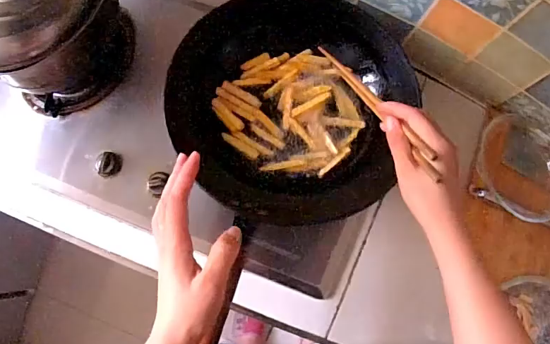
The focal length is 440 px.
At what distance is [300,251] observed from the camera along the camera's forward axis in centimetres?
67.9

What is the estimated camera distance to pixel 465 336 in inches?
14.16

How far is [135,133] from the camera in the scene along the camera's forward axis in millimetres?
674

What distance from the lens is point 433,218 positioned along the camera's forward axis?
399 mm

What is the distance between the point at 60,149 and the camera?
66.9 cm

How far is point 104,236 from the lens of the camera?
0.664m

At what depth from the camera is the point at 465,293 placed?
367 mm

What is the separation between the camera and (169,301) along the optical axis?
0.345 m
